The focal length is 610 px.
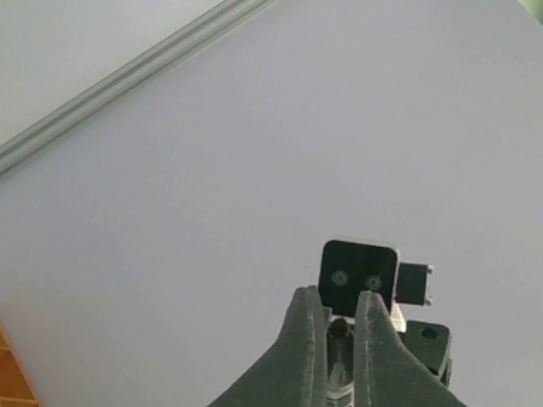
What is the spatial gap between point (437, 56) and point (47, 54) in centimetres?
54.1

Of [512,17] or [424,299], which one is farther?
[512,17]

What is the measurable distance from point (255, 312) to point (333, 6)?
1.569 ft

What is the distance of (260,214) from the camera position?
88.2cm

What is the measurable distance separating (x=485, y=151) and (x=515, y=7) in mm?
236

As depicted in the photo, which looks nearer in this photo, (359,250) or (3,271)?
(359,250)

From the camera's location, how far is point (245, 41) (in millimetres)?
956

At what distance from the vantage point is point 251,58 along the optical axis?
37.29 inches

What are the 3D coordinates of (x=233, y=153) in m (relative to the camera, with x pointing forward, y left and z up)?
(0.914, 0.052, 0.072)

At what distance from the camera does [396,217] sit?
0.838m

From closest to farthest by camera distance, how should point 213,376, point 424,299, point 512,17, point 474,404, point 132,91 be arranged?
point 424,299, point 474,404, point 213,376, point 512,17, point 132,91

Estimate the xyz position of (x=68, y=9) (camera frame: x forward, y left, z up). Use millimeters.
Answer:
(817, 251, 244)

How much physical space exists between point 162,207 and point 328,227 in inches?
9.58

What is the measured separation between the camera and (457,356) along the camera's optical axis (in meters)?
0.764

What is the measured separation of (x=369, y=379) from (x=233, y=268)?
784 mm

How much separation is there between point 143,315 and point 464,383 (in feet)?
1.460

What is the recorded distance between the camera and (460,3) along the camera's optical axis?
0.908 metres

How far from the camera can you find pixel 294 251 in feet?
2.812

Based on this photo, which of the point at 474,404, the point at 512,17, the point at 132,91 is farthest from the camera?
the point at 132,91

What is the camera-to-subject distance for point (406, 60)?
0.899 meters

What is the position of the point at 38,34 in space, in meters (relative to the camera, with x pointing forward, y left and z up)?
(0.828, 0.290, 0.213)

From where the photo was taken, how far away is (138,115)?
3.139 ft

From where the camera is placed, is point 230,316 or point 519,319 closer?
point 519,319
